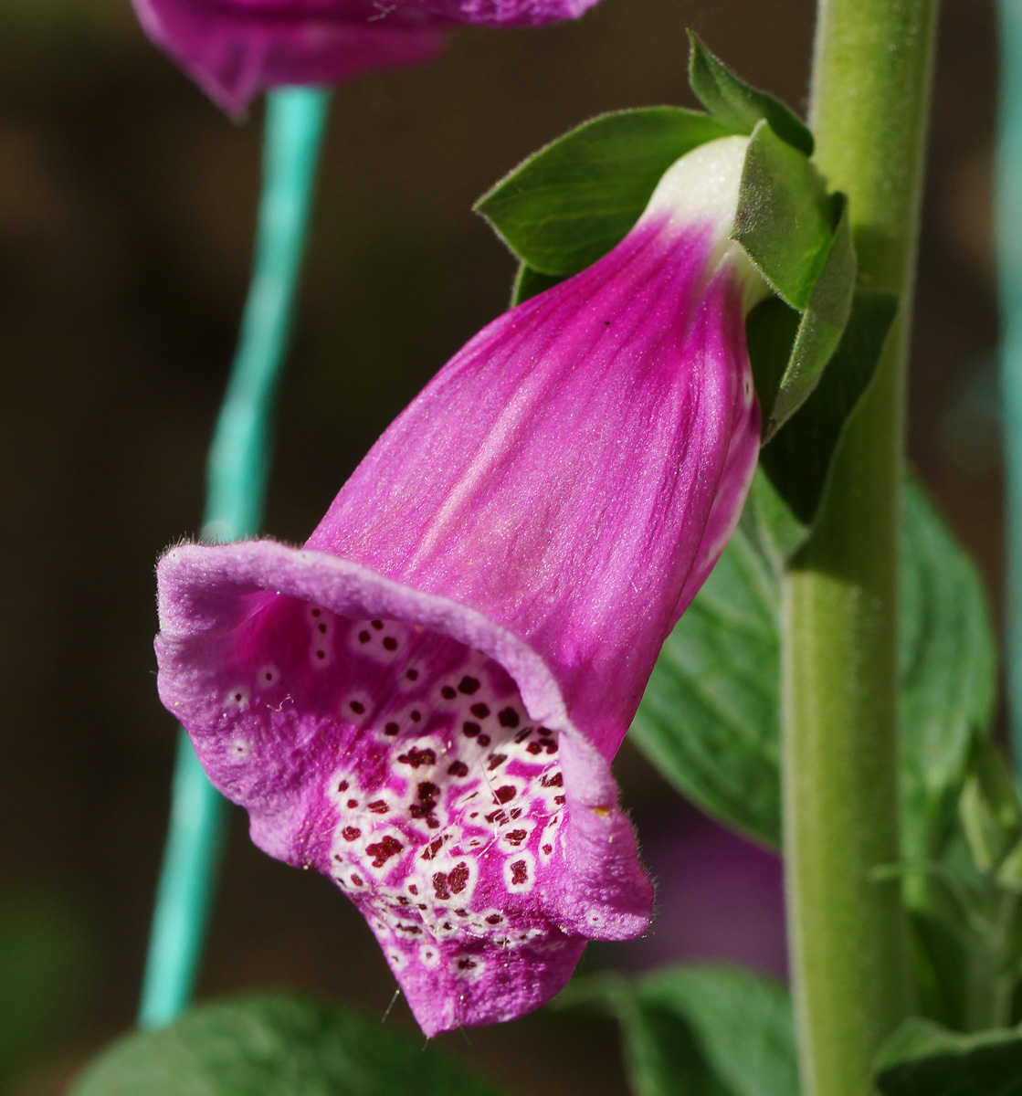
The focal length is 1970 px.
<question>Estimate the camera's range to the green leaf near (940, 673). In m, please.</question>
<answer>0.126m</answer>
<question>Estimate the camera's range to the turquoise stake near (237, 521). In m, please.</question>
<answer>0.149m</answer>
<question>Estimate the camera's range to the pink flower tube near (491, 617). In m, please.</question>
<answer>0.083m</answer>
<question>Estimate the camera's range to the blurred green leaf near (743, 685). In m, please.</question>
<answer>0.126m</answer>
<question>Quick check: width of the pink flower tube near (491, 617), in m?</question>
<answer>0.021m</answer>
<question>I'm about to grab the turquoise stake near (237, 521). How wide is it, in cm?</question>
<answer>0.4cm</answer>
